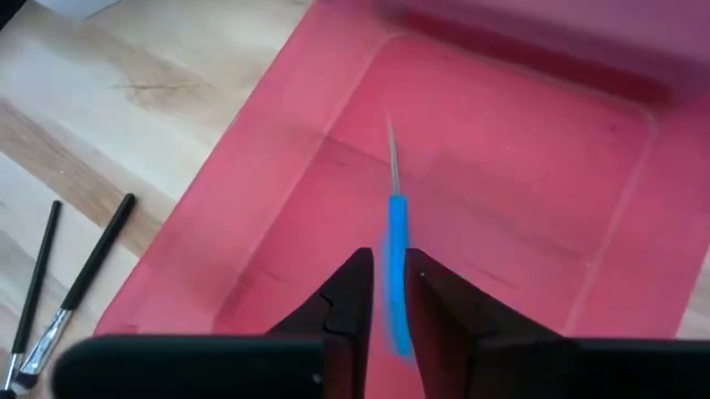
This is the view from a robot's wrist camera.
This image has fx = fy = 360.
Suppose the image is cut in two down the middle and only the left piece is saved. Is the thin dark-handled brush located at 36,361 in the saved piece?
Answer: Yes.
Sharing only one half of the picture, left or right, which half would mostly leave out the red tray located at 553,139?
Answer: Left.
